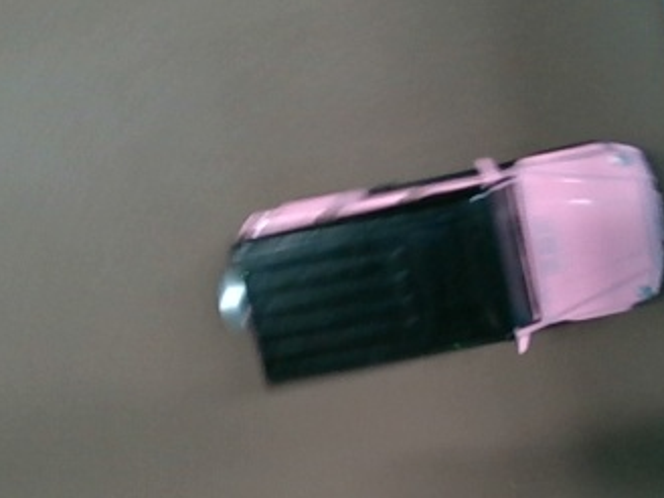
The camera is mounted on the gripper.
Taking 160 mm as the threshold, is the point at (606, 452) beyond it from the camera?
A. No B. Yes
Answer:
B
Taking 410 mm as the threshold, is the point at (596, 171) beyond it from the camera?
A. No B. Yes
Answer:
A
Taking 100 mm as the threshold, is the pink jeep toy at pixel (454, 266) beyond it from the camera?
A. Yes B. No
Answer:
A
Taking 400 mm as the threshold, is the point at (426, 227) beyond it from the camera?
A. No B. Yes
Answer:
A
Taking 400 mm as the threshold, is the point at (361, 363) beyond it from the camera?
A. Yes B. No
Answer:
B
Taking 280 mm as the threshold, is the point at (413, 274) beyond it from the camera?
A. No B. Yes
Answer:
A
